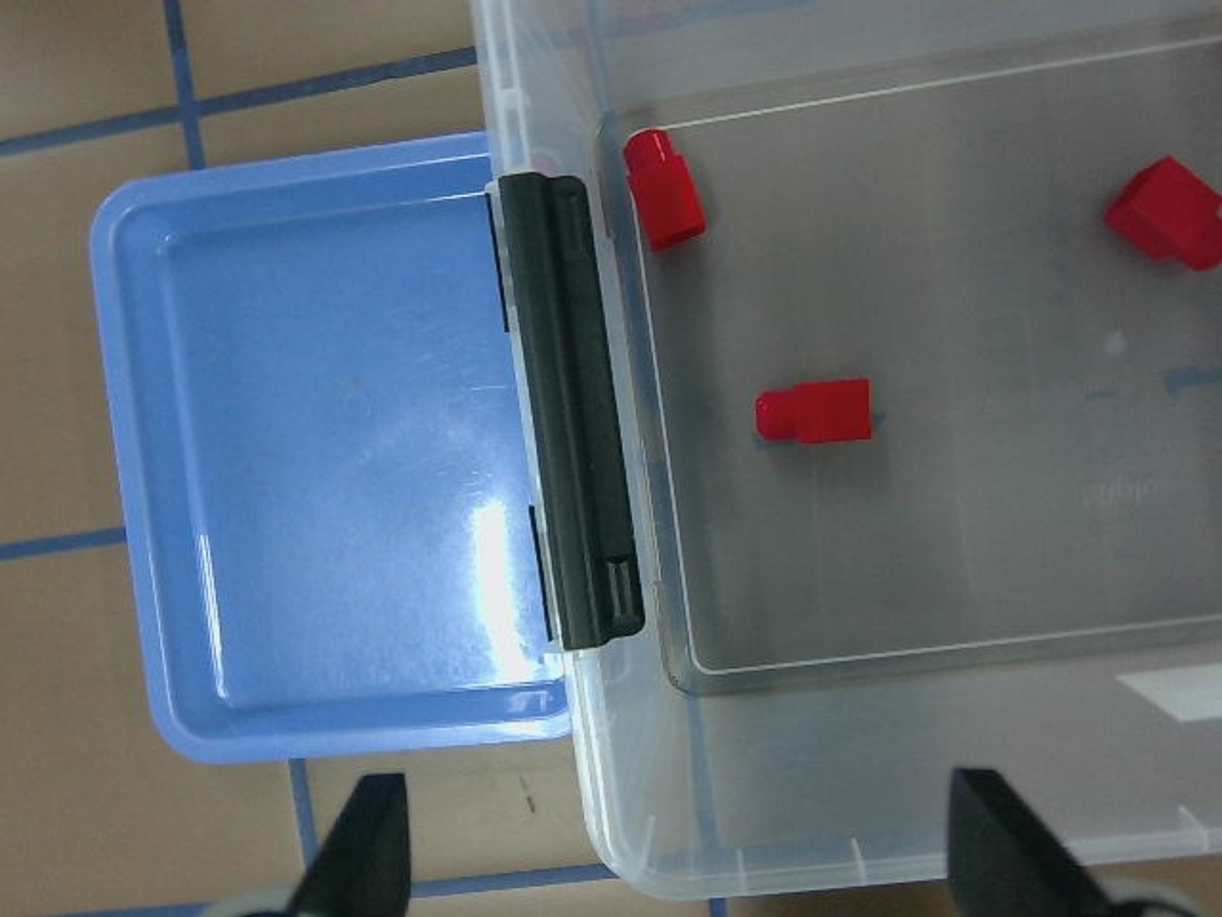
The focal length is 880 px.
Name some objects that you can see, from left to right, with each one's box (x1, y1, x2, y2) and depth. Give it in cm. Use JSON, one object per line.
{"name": "blue plastic tray", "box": [92, 134, 569, 762], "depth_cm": 51.7}
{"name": "clear plastic bin", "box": [475, 0, 1222, 898], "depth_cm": 48.7}
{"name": "red toy block", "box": [624, 128, 706, 250], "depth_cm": 45.7}
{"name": "red toy block", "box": [756, 378, 873, 443], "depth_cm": 45.4}
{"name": "red toy block", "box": [1106, 157, 1222, 271], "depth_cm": 44.7}

